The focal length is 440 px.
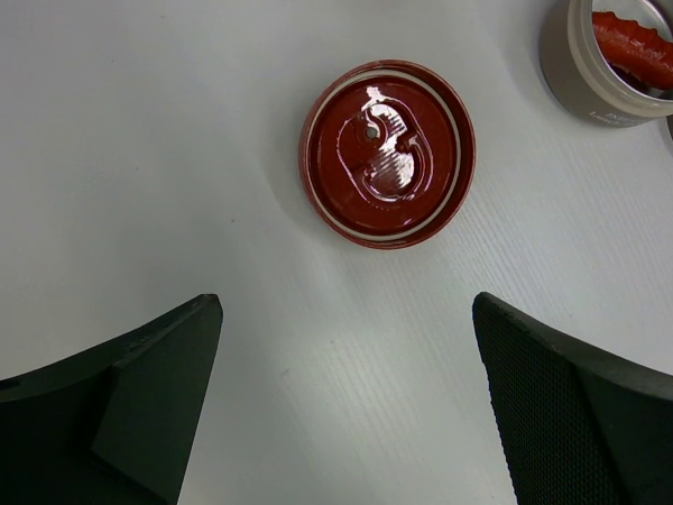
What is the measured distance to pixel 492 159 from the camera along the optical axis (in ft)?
1.031

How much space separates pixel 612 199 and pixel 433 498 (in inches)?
10.05

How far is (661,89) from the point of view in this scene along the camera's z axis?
0.999 feet

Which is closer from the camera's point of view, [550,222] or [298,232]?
[298,232]

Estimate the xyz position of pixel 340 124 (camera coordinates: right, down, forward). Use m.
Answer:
(0.002, -0.080, 0.272)

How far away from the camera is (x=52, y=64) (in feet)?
0.918

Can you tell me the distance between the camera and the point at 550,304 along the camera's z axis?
31.7 centimetres

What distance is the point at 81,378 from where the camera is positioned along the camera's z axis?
79 millimetres

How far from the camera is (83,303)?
0.916ft

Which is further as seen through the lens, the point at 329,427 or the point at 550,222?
the point at 550,222

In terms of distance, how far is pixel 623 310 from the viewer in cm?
32.4

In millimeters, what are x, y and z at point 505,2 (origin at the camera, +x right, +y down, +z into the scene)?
(125, -184, 318)

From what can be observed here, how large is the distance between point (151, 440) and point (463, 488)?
275 millimetres

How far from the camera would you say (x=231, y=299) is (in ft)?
0.952

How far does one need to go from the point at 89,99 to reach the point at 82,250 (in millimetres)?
98

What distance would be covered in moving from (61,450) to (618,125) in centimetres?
37.4

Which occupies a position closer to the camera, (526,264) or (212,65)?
(212,65)

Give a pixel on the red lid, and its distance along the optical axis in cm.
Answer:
(387, 150), 28.3 cm
